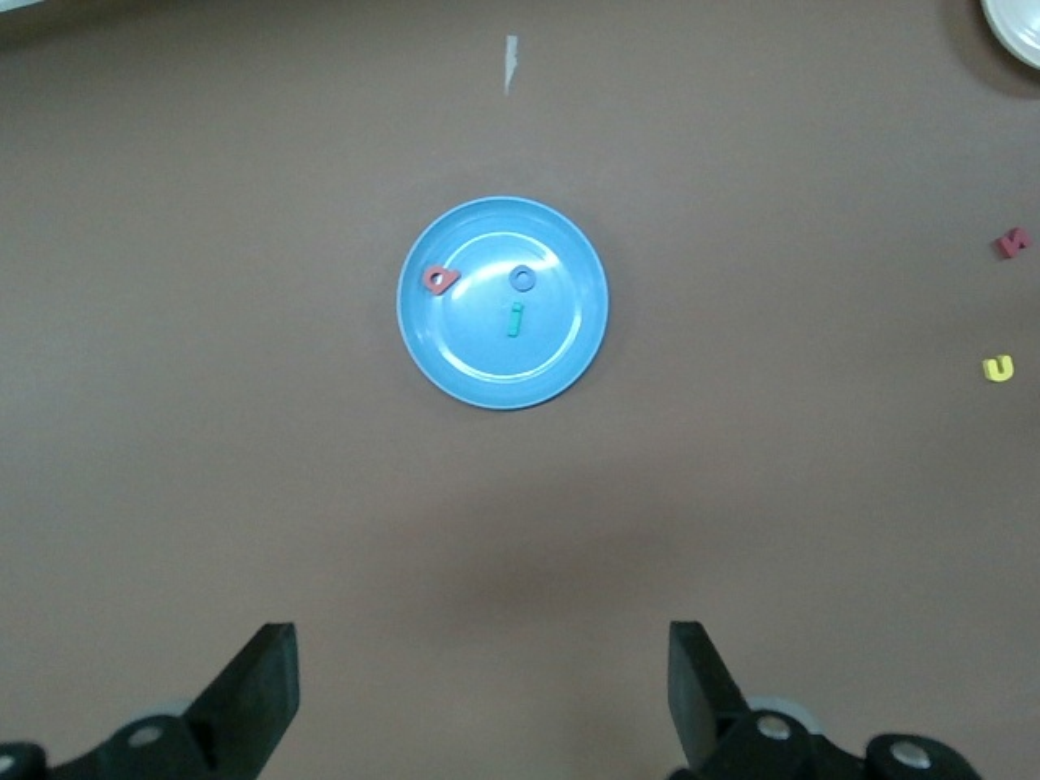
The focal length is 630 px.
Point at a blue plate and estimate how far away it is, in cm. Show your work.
Location: (506, 366)
Edges: (455, 209), (550, 399)
Size in pixels = √((550 − 455)² + (399 − 209)²) = 212 px
Actual size ≈ 20.0 cm
Depth = focal length × actual size / size in pixels = 630 × 20.0 / 212 = 59.4 cm
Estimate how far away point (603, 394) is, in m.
0.625
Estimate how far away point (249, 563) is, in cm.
64.0
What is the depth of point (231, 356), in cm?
61.9
